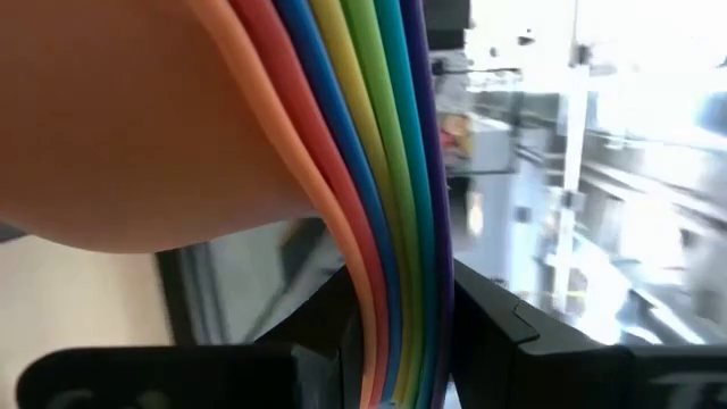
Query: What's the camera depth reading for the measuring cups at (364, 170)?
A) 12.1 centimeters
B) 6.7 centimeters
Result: B) 6.7 centimeters
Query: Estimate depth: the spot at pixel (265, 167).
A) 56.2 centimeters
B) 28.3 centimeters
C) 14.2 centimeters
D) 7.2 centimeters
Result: D) 7.2 centimeters
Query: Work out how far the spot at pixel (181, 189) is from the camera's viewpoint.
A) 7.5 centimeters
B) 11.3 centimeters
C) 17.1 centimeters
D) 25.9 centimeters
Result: A) 7.5 centimeters
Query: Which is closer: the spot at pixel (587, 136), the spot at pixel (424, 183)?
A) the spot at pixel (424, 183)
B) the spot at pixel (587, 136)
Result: A) the spot at pixel (424, 183)
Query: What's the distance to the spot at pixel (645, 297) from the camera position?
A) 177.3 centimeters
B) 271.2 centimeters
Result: B) 271.2 centimeters
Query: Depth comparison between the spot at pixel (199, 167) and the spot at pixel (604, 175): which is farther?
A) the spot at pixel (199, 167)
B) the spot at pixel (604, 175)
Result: B) the spot at pixel (604, 175)
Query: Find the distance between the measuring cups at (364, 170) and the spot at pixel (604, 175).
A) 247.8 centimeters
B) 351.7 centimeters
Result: B) 351.7 centimeters
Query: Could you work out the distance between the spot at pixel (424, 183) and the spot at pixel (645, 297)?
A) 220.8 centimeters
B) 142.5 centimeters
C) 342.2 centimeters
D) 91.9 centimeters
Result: C) 342.2 centimeters
